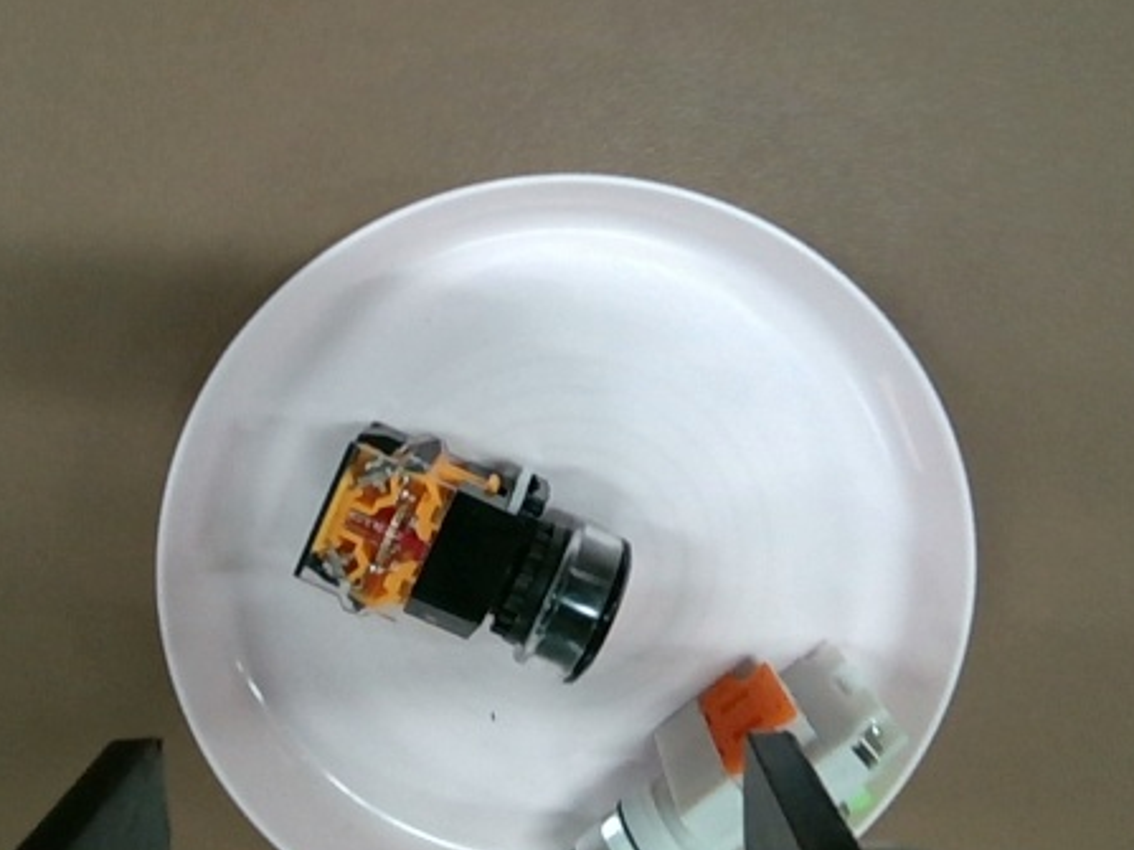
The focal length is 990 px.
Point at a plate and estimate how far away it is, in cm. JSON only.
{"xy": [627, 338], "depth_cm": 22.5}
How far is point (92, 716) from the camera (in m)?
0.244
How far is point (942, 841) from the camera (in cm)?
25.3
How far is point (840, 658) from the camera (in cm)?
23.1
